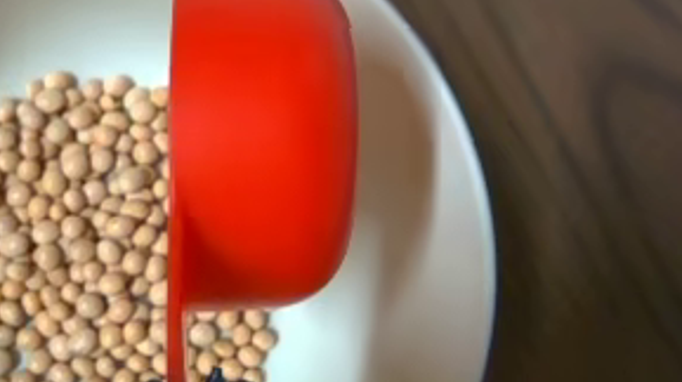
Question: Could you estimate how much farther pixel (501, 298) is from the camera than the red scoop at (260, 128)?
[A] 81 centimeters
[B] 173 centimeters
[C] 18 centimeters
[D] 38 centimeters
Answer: C

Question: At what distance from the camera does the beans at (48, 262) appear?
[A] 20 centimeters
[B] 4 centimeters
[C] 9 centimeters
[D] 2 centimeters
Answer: A

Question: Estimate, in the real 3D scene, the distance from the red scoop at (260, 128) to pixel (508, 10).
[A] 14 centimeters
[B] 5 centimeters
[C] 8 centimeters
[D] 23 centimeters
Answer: D

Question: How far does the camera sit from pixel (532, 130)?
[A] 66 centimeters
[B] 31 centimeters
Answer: B

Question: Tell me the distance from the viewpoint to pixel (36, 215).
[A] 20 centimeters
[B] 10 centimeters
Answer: A

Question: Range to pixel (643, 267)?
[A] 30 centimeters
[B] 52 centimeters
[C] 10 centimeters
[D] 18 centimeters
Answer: A

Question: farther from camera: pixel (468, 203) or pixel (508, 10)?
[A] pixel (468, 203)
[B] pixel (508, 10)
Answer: B

